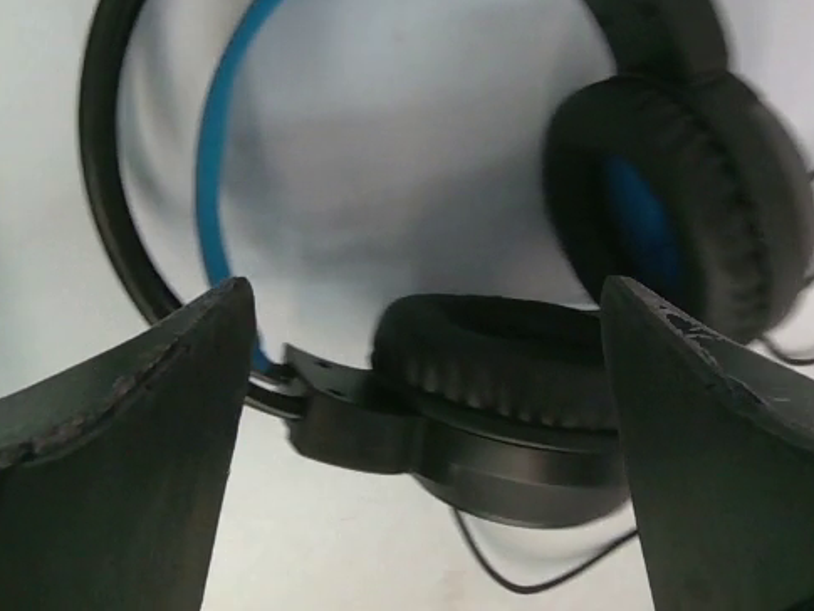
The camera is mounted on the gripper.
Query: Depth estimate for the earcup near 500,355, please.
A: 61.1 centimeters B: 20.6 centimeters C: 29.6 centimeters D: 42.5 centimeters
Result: B: 20.6 centimeters
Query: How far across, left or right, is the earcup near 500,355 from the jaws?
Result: 2.0 centimeters right
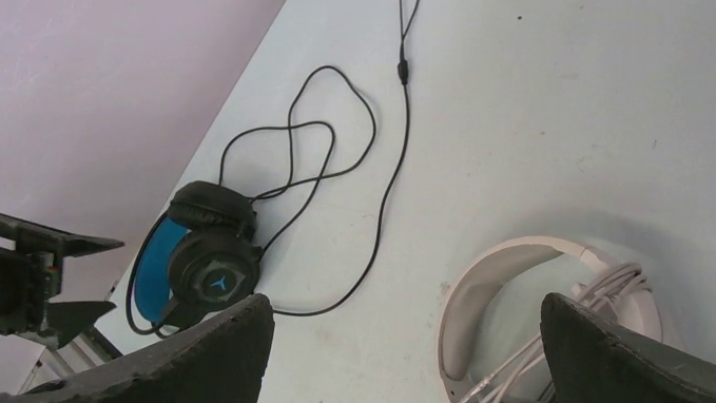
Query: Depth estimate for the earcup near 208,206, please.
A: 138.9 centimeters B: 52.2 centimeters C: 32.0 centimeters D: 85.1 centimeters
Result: B: 52.2 centimeters
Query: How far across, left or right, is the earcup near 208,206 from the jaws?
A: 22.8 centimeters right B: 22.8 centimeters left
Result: B: 22.8 centimeters left
